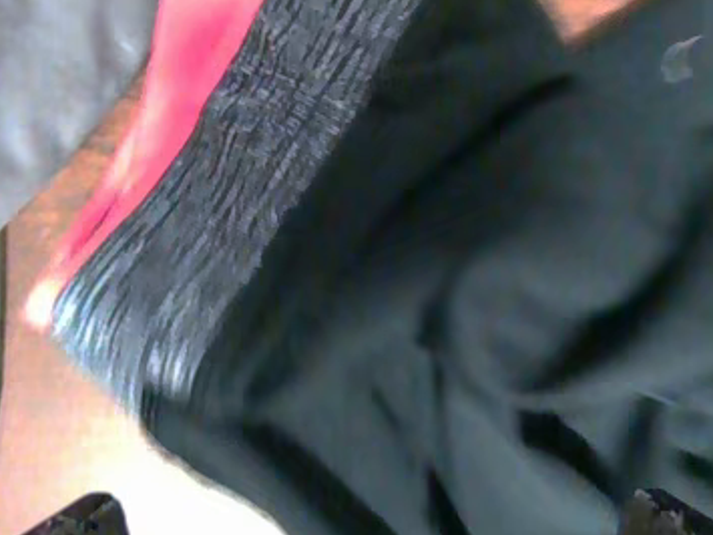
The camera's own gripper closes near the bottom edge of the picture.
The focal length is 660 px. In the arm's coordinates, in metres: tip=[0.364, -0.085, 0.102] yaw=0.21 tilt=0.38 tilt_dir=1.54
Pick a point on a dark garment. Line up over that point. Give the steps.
Dark garment: pixel (633, 270)
Going straight down, the gripper lands at: (342, 380)
Error right in the image ≈ 0.088 m
Error up in the image ≈ 0.032 m
Image right, in the arm's axes = (cos(yaw), sin(yaw)) = (cos(0.21), sin(0.21)) = (0.978, 0.208)
Image up, in the arm's axes = (-sin(yaw), cos(yaw)) = (-0.208, 0.978)
Move = error right · image right + error up · image up = 0.088 · (0.978, 0.208) + 0.032 · (-0.208, 0.978) = (0.079, 0.050) m
Target = tip + move = (0.364, -0.085) + (0.079, 0.050) = (0.443, -0.035) m
Distance to move = √(0.079² + 0.050²) = 0.093 m
Lined up already (within 0.02 m)? 0.093 ≥ 0.02, so no
